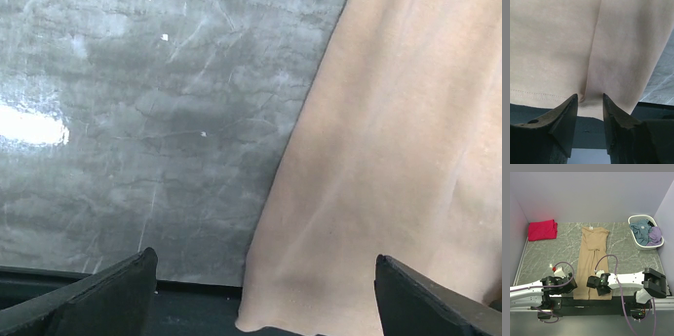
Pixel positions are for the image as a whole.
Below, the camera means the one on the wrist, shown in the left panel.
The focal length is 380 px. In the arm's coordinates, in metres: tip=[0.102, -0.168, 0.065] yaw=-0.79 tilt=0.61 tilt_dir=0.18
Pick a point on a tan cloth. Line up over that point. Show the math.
Tan cloth: at (427, 154)
Going straight down, the gripper lands at: (228, 209)
Offset right in the picture ≈ 0.122 m
Offset up in the picture ≈ 0.020 m
Picture right, in the arm's axes = (cos(yaw), sin(yaw)) = (cos(-0.79), sin(-0.79)) = (0.704, -0.710)
Picture up, in the arm's axes = (-sin(yaw), cos(yaw)) = (0.710, 0.704)
Move = offset right × picture right + offset up × picture up = 0.122 × (0.704, -0.710) + 0.020 × (0.710, 0.704) = (0.100, -0.073) m
Target = tip + move = (0.102, -0.168) + (0.100, -0.073) = (0.202, -0.241) m
Length of the move = √(0.100² + (-0.073)²) = 0.124 m
Lined up already (within 0.02 m)? 0.124 ≥ 0.02, so no
